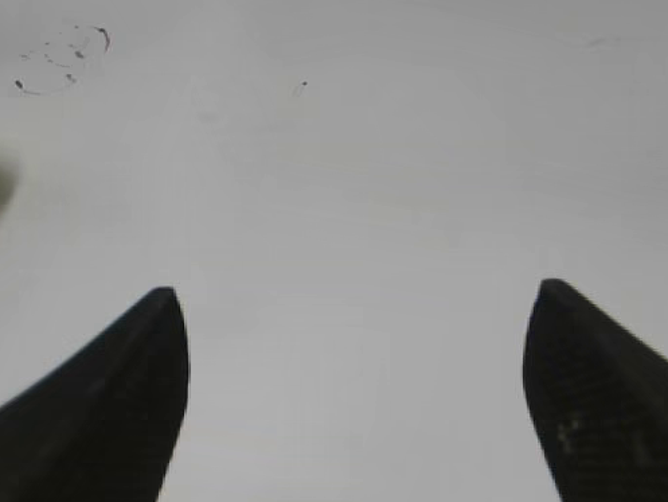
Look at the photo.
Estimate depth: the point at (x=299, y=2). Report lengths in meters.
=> Estimated at 0.519 m.
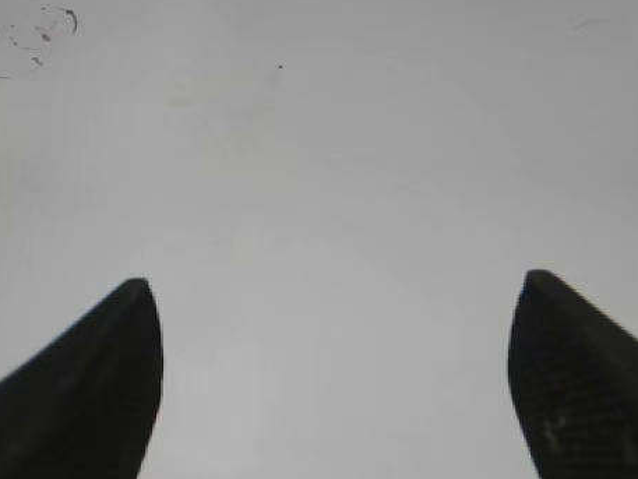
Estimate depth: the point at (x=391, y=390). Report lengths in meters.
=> Estimated at 0.346 m.
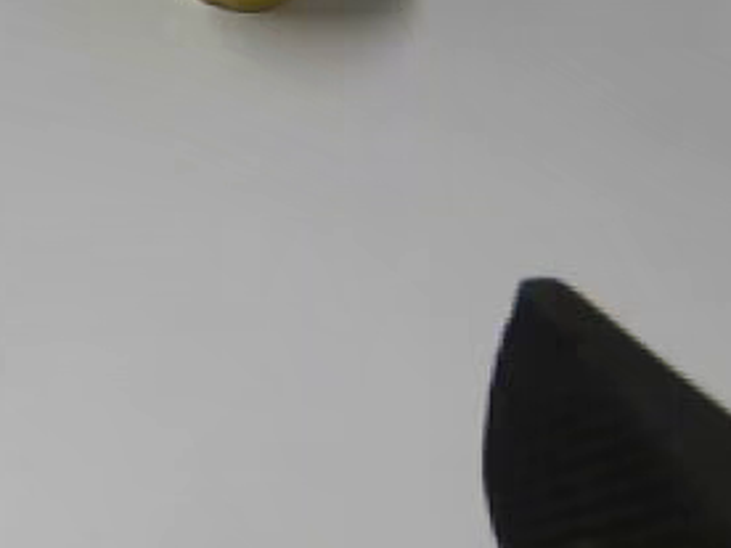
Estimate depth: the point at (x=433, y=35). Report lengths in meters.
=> Estimated at 0.438 m.
